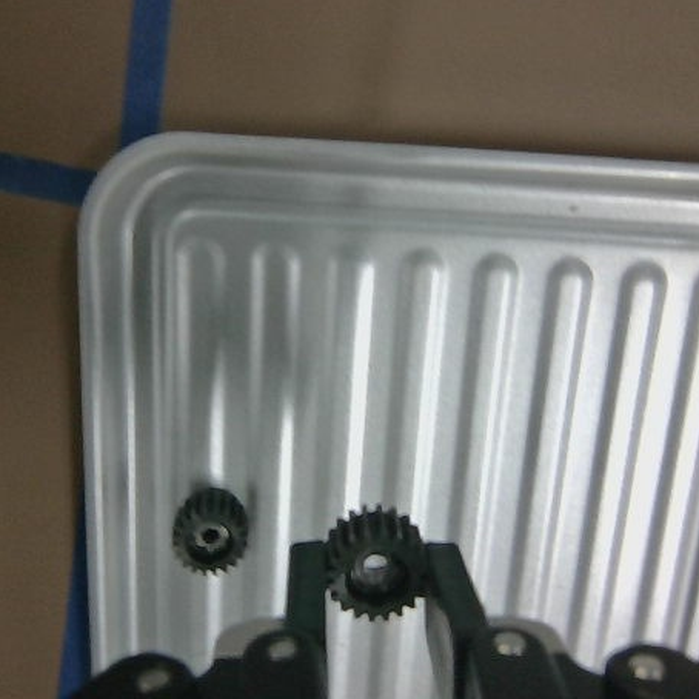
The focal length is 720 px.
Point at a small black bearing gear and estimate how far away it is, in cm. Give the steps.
Position in the image: (211, 530)
Endpoints: (210, 488), (210, 571)
Span in pixels = 571 - 488 = 83 px
Actual span ≈ 2.3 cm
Distance = focal length * actual span / span in pixels = 720 * 2.3 / 83 = 20.0 cm
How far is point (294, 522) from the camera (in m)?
0.211
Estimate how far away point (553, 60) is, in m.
0.183
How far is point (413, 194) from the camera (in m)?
0.189
